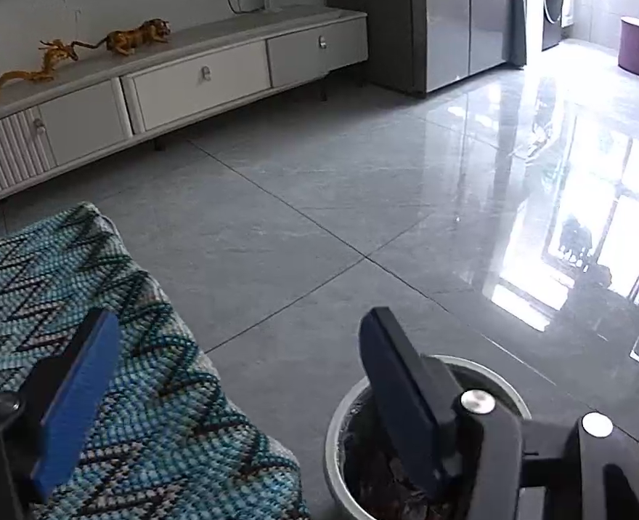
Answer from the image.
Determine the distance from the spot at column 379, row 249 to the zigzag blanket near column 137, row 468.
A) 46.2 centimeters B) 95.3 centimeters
B) 95.3 centimeters
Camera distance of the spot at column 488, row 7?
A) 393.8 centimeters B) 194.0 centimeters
B) 194.0 centimeters
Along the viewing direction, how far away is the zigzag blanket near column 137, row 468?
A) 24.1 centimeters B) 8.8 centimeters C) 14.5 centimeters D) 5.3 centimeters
A) 24.1 centimeters
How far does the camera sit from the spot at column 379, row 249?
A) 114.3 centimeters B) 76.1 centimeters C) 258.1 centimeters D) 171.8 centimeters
A) 114.3 centimeters
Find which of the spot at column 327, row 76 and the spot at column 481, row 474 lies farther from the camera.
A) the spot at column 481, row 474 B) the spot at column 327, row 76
B) the spot at column 327, row 76
